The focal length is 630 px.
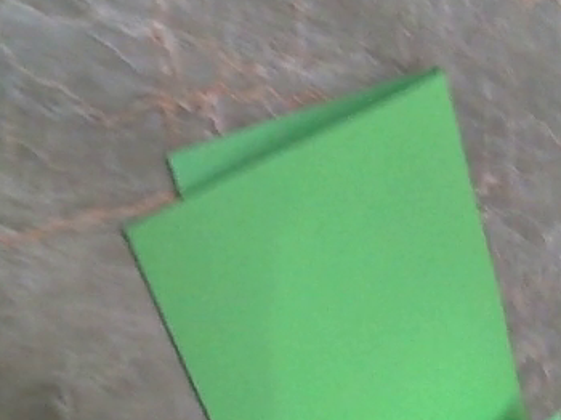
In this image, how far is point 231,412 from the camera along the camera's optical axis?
0.130 meters

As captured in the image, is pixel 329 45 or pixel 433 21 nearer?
pixel 329 45

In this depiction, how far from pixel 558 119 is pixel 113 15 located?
17.1 centimetres

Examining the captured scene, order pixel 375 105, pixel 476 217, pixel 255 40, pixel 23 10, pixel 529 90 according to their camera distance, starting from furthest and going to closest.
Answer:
pixel 529 90 > pixel 476 217 > pixel 375 105 > pixel 255 40 > pixel 23 10

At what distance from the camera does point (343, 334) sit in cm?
15.4

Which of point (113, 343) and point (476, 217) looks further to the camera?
point (476, 217)

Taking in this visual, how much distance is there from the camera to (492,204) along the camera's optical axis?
0.200 metres

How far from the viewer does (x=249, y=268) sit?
5.35 inches

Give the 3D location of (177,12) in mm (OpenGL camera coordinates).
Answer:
(-21, 40, -128)

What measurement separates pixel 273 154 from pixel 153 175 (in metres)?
0.031

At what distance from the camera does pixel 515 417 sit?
203mm

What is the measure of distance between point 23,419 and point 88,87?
0.196 ft

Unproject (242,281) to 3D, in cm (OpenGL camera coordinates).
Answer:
(-0.8, -1.5, -13.5)

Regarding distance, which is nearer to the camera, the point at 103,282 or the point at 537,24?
the point at 103,282

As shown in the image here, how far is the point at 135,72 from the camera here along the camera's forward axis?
0.397 feet

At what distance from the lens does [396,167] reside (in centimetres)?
17.0

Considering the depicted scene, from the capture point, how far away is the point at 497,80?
20.5 cm

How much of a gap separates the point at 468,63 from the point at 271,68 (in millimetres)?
79

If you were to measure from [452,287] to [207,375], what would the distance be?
3.42 inches

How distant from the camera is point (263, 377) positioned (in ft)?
0.448

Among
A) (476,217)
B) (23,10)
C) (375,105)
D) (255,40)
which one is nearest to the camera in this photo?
(23,10)

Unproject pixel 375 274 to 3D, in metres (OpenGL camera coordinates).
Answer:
(0.024, -0.017, -0.163)
